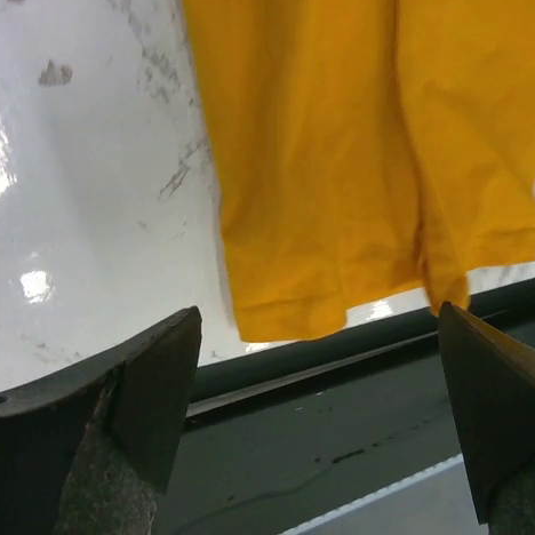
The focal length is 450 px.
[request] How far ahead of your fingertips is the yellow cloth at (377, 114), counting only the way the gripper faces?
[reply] Around 10.1 centimeters forward.
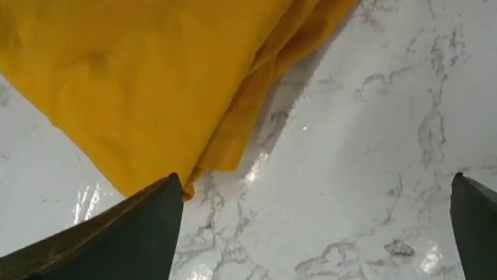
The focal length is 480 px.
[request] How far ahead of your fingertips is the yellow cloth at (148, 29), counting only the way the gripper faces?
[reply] Around 8.2 centimeters forward.
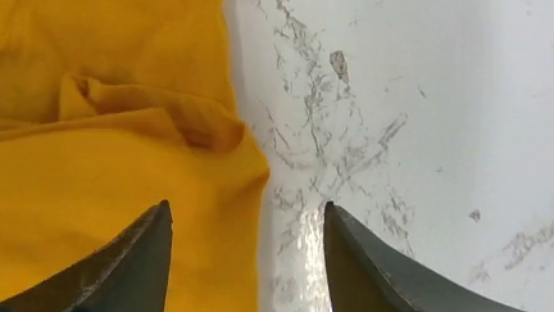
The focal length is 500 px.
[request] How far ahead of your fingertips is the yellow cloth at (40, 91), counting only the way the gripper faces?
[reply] Around 7.1 centimeters forward.
